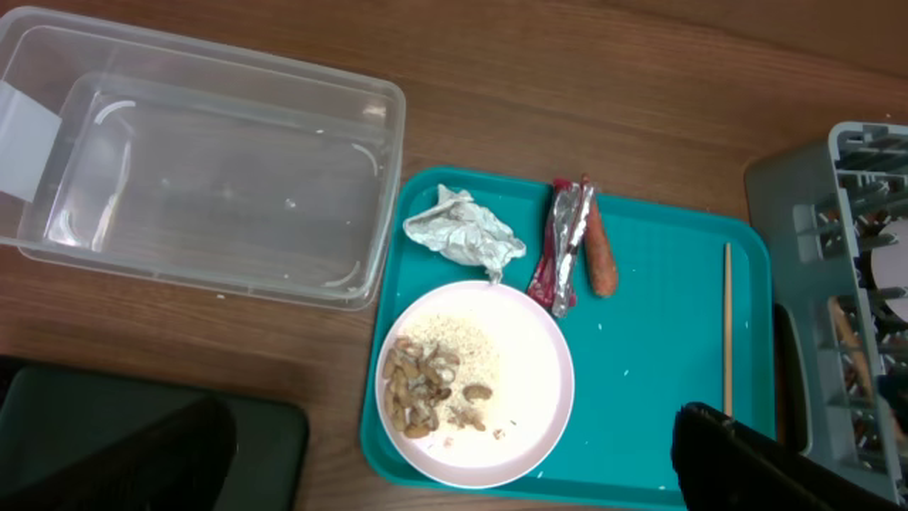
Give the straight-line distance between the teal tray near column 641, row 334 and the tool tip. [cm]
43.2
